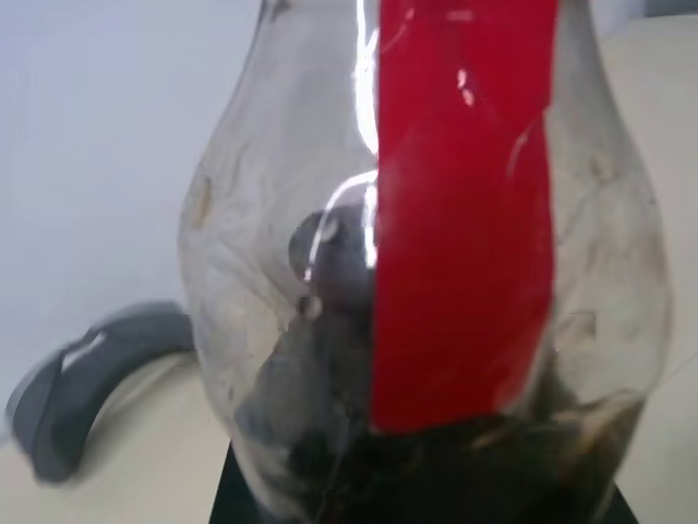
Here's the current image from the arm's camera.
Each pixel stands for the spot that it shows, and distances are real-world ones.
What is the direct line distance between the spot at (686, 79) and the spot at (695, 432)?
43.6 centimeters.

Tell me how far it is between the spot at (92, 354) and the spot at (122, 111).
22.1 centimeters.

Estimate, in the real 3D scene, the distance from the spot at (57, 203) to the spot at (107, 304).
10.8 centimeters.

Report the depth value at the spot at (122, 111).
39.6 centimeters.

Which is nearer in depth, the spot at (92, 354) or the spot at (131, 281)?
The spot at (92, 354).

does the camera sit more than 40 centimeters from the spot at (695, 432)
Nope.

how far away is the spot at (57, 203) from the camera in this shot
39.0 centimeters.

